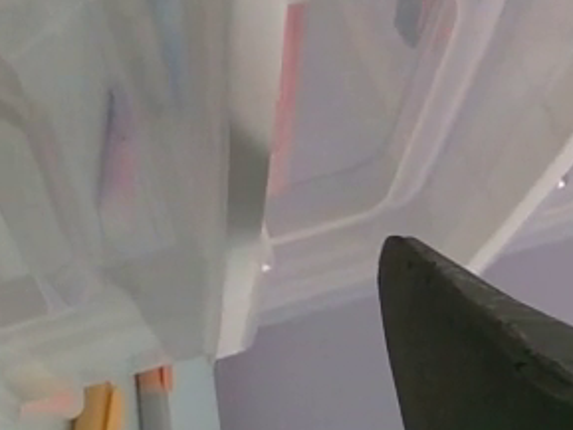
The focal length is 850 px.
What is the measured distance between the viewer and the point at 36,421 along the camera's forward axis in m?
0.34

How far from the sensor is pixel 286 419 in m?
0.73

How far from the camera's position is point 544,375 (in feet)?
0.30

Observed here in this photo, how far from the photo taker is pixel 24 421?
33.1cm

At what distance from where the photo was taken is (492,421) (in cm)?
10.2
